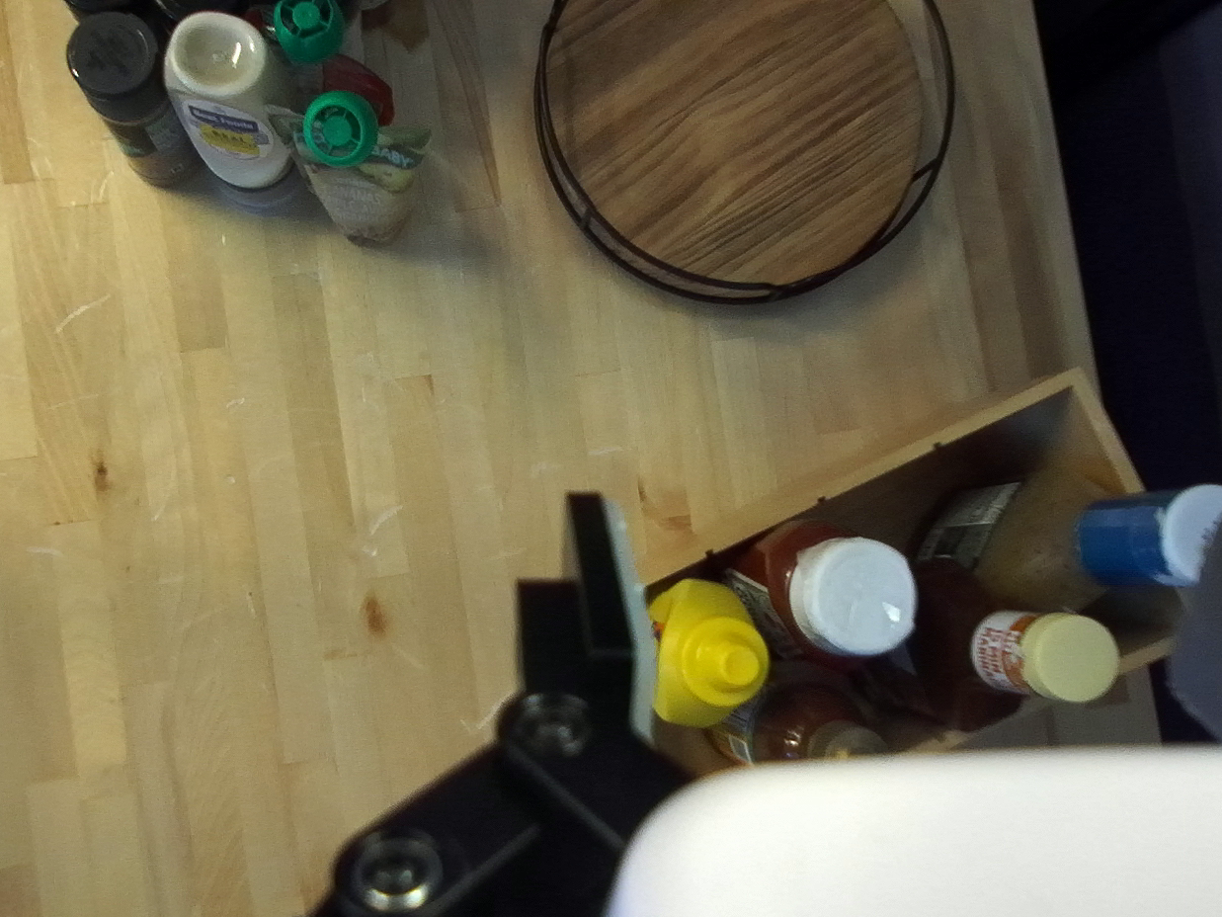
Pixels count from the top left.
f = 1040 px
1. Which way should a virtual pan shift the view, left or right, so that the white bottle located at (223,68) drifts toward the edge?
right
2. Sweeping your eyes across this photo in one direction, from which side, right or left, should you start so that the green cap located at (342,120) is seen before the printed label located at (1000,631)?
left
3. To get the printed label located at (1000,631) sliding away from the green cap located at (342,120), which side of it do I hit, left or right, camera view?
left
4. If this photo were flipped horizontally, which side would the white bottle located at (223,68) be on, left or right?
right
